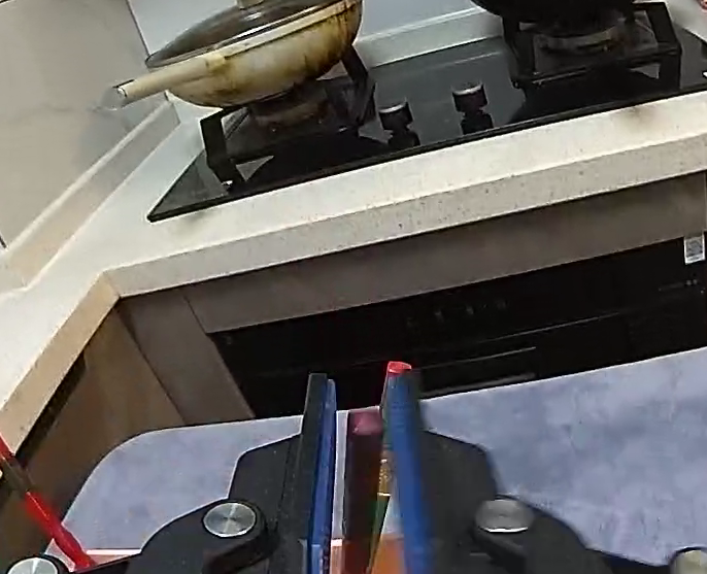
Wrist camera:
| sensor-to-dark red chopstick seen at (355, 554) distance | 163 millimeters |
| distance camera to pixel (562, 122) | 650 millimeters |
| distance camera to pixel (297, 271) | 687 millimeters |
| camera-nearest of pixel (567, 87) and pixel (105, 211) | Pixel (567, 87) |
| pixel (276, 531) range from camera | 81 millimeters |
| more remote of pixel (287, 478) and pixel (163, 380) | Pixel (163, 380) |
